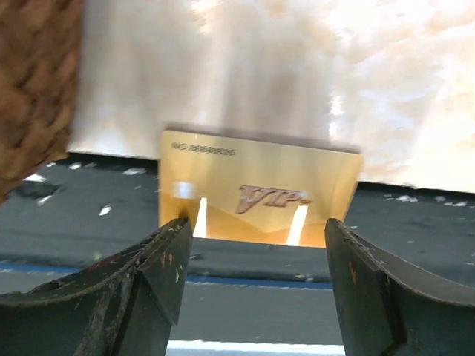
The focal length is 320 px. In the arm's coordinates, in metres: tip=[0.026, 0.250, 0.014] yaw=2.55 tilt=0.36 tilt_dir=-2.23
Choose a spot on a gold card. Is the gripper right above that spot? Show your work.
Gold card: at (258, 190)
Where the gripper would land: (255, 220)
Gap right in the image: about 0.002 m
Gap up in the image: about 0.016 m
Image right, in the arm's axes = (cos(yaw), sin(yaw)) = (cos(2.55), sin(2.55)) = (-0.830, 0.558)
Image up, in the arm's axes = (-sin(yaw), cos(yaw)) = (-0.558, -0.830)
Move = gap right * image right + gap up * image up = 0.002 * (-0.830, 0.558) + 0.016 * (-0.558, -0.830) = (-0.011, -0.012) m
Target = tip + move = (0.026, 0.250) + (-0.011, -0.012) = (0.015, 0.238) m
Length of the move = sqrt((-0.011)^2 + (-0.012)^2) = 0.016 m
Lined up (within 0.02 m)? 0.016 < 0.02, so yes
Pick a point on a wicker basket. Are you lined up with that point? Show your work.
Wicker basket: at (13, 36)
Where the gripper would land: (255, 220)
Gap right in the image: about -0.055 m
Gap up in the image: about 0.084 m
Image right, in the arm's axes = (cos(yaw), sin(yaw)) = (cos(2.55), sin(2.55)) = (-0.830, 0.558)
Image up, in the arm's axes = (-sin(yaw), cos(yaw)) = (-0.558, -0.830)
Move = gap right * image right + gap up * image up = -0.055 * (-0.830, 0.558) + 0.084 * (-0.558, -0.830) = (-0.001, -0.100) m
Target = tip + move = (0.026, 0.250) + (-0.001, -0.100) = (0.025, 0.150) m
Length of the move = sqrt((-0.001)^2 + (-0.100)^2) = 0.100 m
Lined up (within 0.02 m)? 0.100 >= 0.02, so no
